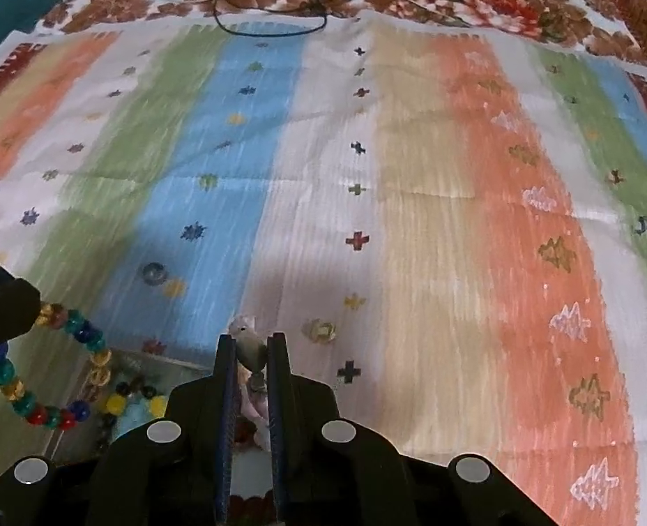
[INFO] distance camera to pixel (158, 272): 0.335 metres
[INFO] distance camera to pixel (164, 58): 0.560 metres
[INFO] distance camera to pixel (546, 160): 0.436 metres
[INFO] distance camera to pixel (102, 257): 0.341 metres
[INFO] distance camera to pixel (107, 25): 0.656 metres
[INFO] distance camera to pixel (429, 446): 0.253 metres
